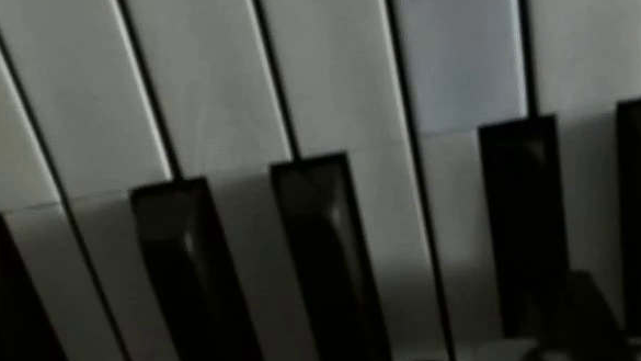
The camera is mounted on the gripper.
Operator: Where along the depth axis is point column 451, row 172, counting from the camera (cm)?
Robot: approximately 15.9 cm
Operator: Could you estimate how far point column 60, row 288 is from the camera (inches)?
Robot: approximately 6.8 in
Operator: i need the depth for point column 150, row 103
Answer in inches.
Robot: approximately 6.2 in
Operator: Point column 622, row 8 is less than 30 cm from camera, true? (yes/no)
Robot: yes
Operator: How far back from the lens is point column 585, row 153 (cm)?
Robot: approximately 15.6 cm
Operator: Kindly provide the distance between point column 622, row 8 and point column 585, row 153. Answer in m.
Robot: approximately 0.028 m
